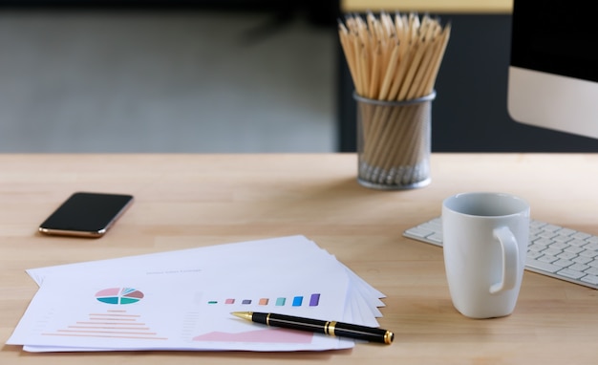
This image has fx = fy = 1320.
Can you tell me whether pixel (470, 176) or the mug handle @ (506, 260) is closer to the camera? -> Of the two, pixel (470, 176) and the mug handle @ (506, 260), the one nearest the camera is the mug handle @ (506, 260).
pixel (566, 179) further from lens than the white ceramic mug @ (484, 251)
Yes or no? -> yes
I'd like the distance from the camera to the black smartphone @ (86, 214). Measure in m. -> The camera sees the black smartphone @ (86, 214) at a depth of 1.41 metres.
